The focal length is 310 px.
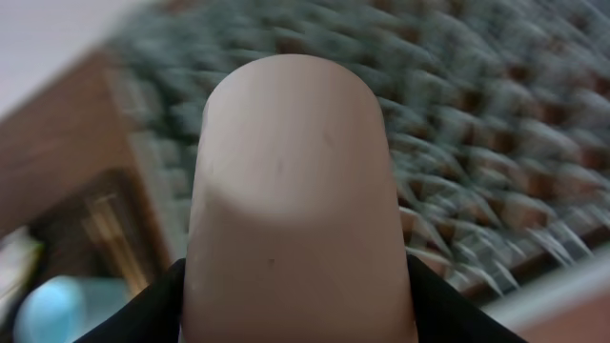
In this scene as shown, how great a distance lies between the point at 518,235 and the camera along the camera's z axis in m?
0.281

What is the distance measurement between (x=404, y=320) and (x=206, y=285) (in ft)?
0.162

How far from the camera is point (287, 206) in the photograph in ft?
0.231

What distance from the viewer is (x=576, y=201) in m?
0.275

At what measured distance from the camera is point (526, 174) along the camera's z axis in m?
0.289

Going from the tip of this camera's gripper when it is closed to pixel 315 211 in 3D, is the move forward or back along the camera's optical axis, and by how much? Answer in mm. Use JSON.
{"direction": "back", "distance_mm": 24}

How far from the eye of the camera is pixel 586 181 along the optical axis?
10.87 inches

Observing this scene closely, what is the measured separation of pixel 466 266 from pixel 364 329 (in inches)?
10.42

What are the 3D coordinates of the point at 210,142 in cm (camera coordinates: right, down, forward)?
(-2.5, -0.8, 8.5)

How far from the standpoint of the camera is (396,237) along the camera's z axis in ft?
0.271

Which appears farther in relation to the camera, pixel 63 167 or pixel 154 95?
pixel 63 167

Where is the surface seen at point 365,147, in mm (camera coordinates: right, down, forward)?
(17, -6, 85)

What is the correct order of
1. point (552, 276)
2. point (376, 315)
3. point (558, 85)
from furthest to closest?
point (558, 85) → point (552, 276) → point (376, 315)

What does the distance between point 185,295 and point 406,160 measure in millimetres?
280

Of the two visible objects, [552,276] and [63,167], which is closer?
[552,276]

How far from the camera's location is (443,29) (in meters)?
0.330

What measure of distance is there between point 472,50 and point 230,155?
1.084 feet

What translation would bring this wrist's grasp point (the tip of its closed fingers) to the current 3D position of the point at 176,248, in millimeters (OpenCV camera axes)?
(-119, 40, 199)

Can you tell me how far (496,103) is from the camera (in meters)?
0.306

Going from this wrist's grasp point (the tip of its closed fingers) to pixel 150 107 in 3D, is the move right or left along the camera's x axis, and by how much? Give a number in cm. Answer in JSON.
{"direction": "left", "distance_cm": 18.8}

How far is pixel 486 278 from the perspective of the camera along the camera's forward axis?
28.1cm

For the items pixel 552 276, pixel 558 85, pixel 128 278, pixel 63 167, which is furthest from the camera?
pixel 63 167

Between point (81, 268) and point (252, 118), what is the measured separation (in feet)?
1.557

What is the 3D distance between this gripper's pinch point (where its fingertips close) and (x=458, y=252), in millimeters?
249

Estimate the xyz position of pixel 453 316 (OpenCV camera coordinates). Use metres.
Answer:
(0.031, 0.031, 0.064)

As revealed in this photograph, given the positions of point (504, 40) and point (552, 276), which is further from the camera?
point (504, 40)

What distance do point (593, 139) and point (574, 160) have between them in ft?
0.077
